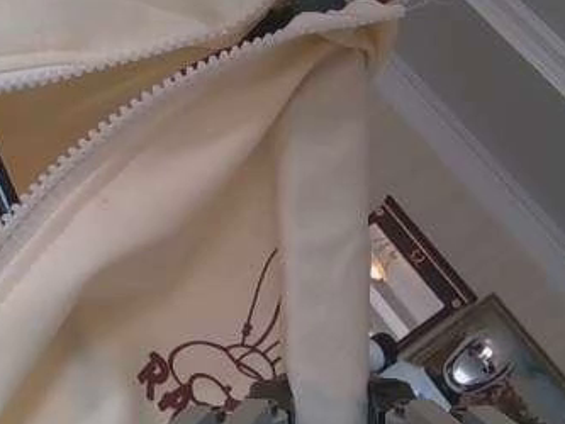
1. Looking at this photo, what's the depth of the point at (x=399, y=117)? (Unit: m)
3.974
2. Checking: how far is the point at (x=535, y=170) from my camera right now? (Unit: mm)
3434
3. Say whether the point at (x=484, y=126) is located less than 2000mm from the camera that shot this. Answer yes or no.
No.
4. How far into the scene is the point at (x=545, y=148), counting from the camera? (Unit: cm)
321.7
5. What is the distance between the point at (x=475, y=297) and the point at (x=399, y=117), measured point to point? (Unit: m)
1.164
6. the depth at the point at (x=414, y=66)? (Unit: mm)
3920
